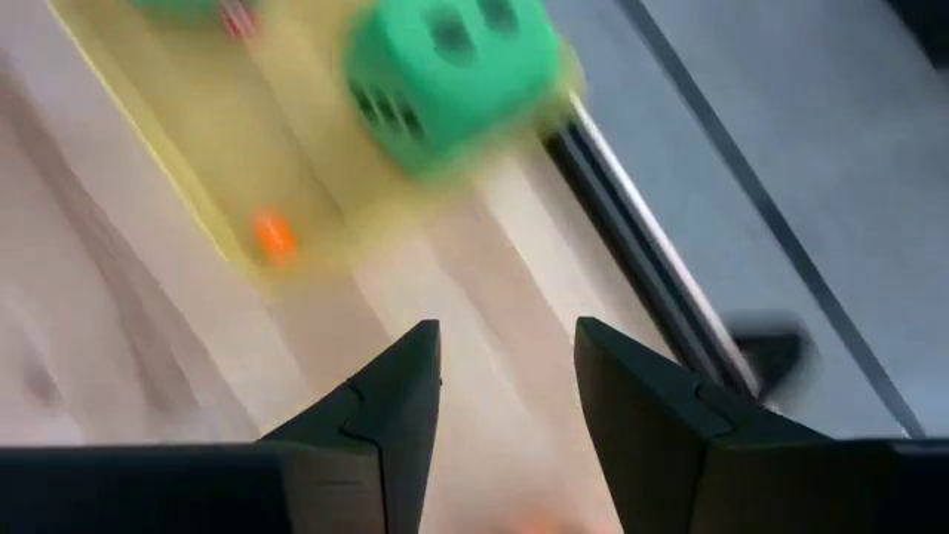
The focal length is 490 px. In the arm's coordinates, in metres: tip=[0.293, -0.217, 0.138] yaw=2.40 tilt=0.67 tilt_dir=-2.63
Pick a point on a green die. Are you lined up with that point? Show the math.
Green die: pixel (452, 60)
Spot straight below the gripper: (425, 376)
Gap right in the picture ~ -0.004 m
Gap up in the picture ~ 0.126 m
Picture right, in the arm's axes = (cos(yaw), sin(yaw)) = (cos(2.40), sin(2.40)) = (-0.737, 0.675)
Picture up, in the arm's axes = (-sin(yaw), cos(yaw)) = (-0.675, -0.737)
Move = gap right * picture right + gap up * picture up = -0.004 * (-0.737, 0.675) + 0.126 * (-0.675, -0.737) = (-0.082, -0.096) m
New position = tip + move = (0.293, -0.217) + (-0.082, -0.096) = (0.211, -0.313) m
Length of the move = sqrt((-0.082)**2 + (-0.096)**2) = 0.126 m
Lined up (within 0.02 m)? 0.126 >= 0.02, so no
